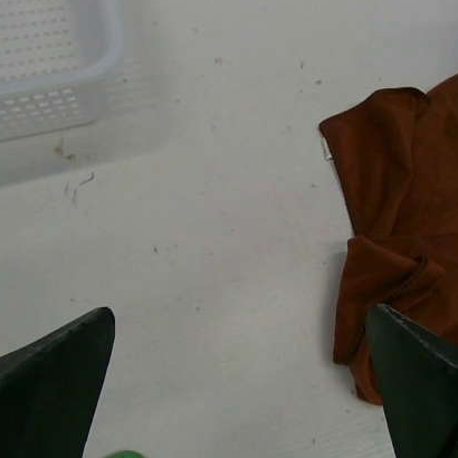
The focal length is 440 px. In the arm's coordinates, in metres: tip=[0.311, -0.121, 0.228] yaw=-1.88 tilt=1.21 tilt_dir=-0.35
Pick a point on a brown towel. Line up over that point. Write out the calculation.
Brown towel: at (452, 246)
Spot straight below the gripper: (221, 367)
Error right in the picture ≈ 0.215 m
Error up in the picture ≈ 0.111 m
Picture right, in the arm's axes = (cos(yaw), sin(yaw)) = (cos(-1.88), sin(-1.88)) = (-0.304, -0.953)
Picture up, in the arm's axes = (-sin(yaw), cos(yaw)) = (0.953, -0.304)
Move = error right × picture right + error up × picture up = 0.215 × (-0.304, -0.953) + 0.111 × (0.953, -0.304) = (0.040, -0.239) m
New position = tip + move = (0.311, -0.121) + (0.040, -0.239) = (0.351, -0.360) m
Length of the move = √(0.040² + (-0.239)²) = 0.242 m
Lined up before moving (within 0.02 m)? 0.242 ≥ 0.02, so no
